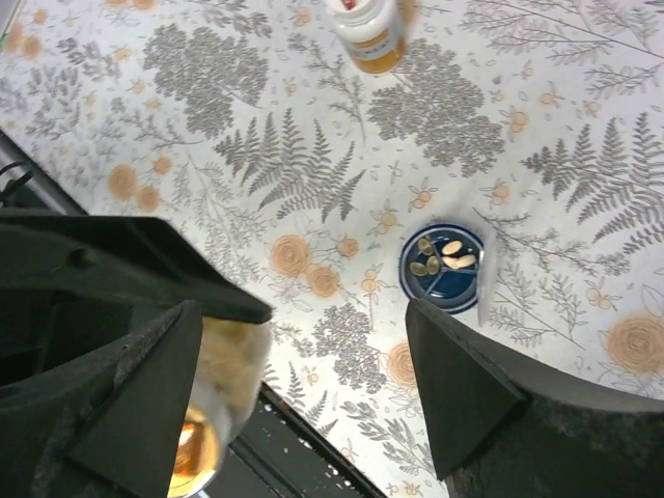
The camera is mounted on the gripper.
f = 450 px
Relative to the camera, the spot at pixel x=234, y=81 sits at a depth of 44 centimetres.
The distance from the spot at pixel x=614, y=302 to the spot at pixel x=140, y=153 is 47 centimetres.
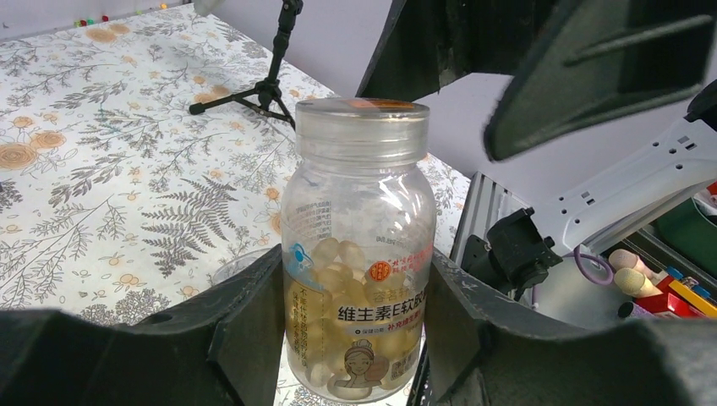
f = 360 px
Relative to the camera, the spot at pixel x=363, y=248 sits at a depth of 10 centimetres.
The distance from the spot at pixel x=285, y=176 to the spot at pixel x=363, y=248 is 47 centimetres.
